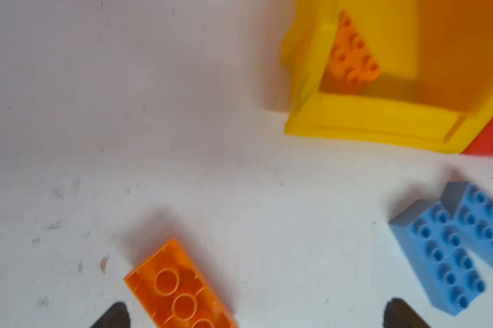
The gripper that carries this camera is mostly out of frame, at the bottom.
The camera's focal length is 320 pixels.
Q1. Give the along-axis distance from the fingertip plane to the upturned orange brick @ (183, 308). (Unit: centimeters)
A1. Close to 5.4 cm.

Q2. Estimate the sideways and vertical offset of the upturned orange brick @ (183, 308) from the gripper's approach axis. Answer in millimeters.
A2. Go 38 mm to the left and 67 mm down.

